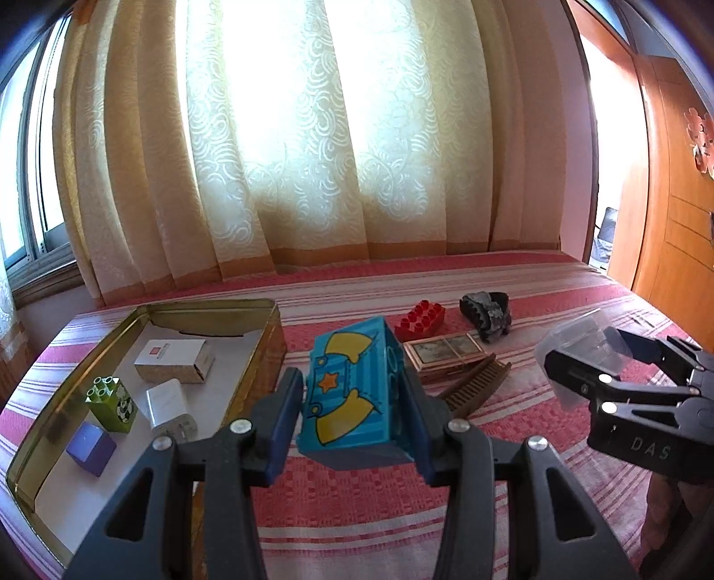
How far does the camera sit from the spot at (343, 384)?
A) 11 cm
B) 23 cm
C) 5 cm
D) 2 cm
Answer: A) 11 cm
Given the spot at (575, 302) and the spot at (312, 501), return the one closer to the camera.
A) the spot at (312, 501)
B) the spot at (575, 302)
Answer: A) the spot at (312, 501)
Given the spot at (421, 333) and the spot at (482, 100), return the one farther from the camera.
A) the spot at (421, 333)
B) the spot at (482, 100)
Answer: B) the spot at (482, 100)
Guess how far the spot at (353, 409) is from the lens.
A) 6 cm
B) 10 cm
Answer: B) 10 cm
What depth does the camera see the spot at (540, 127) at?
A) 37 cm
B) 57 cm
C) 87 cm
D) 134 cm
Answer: A) 37 cm
